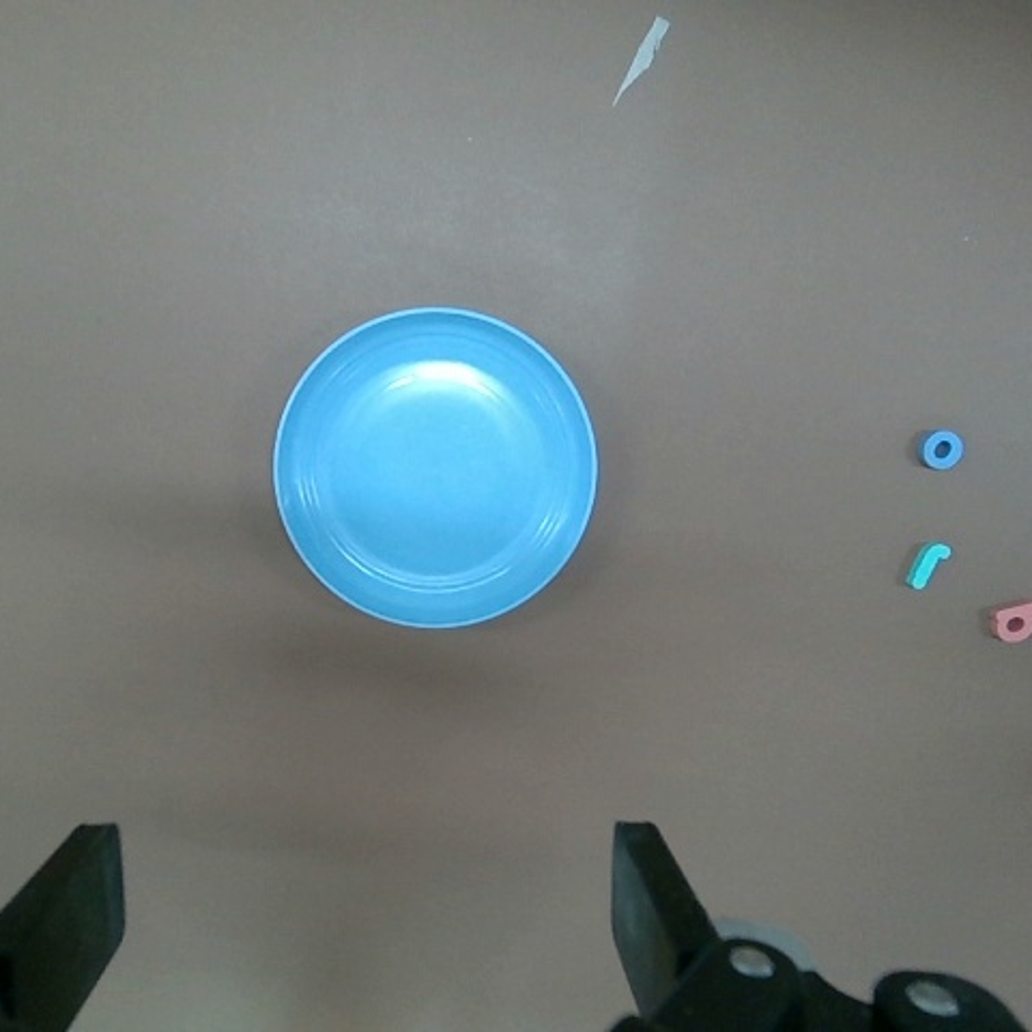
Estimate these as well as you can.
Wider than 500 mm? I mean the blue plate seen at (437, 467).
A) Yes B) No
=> B) No
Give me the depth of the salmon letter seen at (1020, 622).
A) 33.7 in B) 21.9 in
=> B) 21.9 in
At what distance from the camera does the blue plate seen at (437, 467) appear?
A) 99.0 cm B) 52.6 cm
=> B) 52.6 cm
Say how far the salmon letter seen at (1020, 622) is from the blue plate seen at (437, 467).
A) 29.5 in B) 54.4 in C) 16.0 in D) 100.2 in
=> C) 16.0 in
